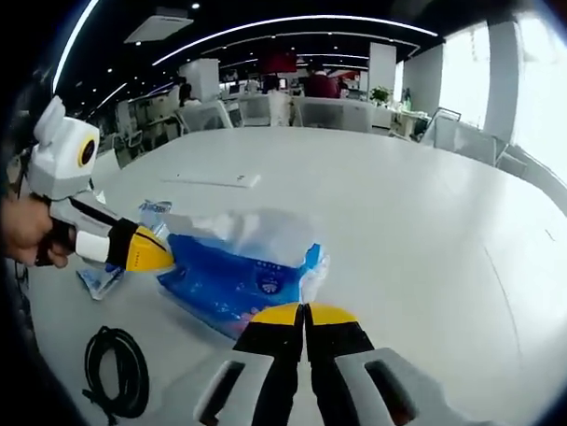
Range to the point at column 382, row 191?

0.382 m or so.

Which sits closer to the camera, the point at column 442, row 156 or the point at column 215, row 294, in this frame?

The point at column 215, row 294 is the nearer one.

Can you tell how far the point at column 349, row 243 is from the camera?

Roughly 0.265 m.

